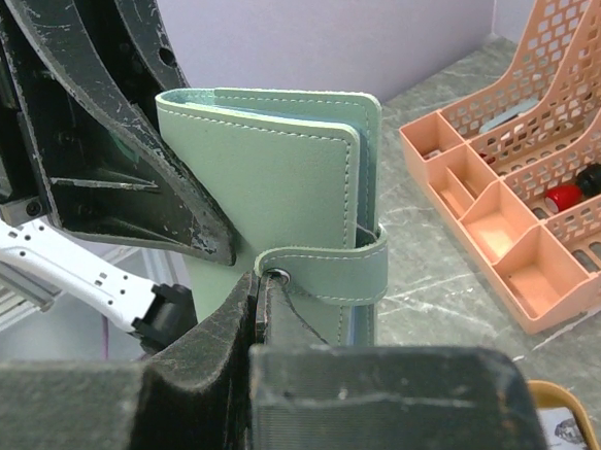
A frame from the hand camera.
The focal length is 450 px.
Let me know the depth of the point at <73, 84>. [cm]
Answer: 14.1 cm
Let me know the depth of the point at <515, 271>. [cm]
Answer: 58.2 cm
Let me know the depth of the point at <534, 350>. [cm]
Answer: 53.0 cm
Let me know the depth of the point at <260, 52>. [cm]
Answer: 71.5 cm
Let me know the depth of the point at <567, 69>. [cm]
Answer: 59.0 cm
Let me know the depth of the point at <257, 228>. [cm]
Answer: 14.9 cm
